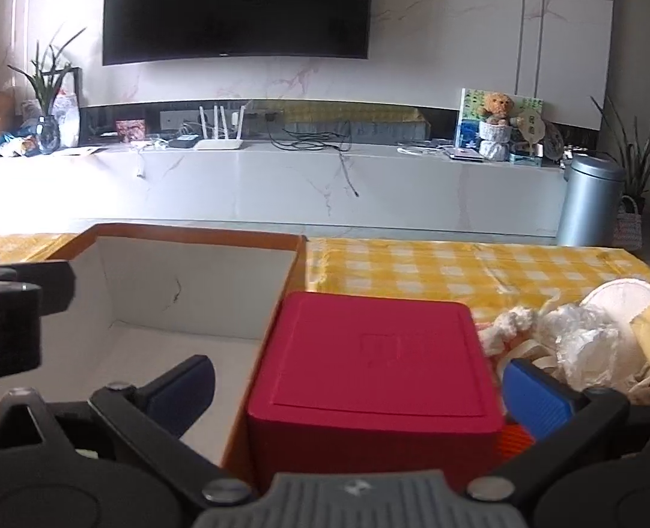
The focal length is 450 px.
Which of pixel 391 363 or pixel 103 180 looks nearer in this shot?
pixel 391 363

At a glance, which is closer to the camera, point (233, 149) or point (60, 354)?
point (60, 354)

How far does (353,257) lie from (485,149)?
4.826 ft

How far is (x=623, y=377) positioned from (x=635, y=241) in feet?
5.911

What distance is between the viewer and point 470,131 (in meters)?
1.893

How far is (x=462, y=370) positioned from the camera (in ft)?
0.723

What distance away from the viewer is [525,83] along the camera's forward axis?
5.933 ft

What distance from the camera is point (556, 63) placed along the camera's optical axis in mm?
1751

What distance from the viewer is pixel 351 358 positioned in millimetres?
231

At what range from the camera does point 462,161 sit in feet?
5.724

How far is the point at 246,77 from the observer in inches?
73.55

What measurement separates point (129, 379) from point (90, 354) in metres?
0.062

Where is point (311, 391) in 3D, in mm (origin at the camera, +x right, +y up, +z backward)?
(-7, -60, -206)

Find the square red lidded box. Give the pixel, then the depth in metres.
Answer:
(376, 366), 0.226 metres

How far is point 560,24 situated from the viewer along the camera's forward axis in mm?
1670

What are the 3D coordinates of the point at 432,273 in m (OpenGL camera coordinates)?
(0.141, -0.012, -0.584)

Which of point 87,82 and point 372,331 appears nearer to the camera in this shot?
point 372,331

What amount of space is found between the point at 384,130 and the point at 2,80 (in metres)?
2.108
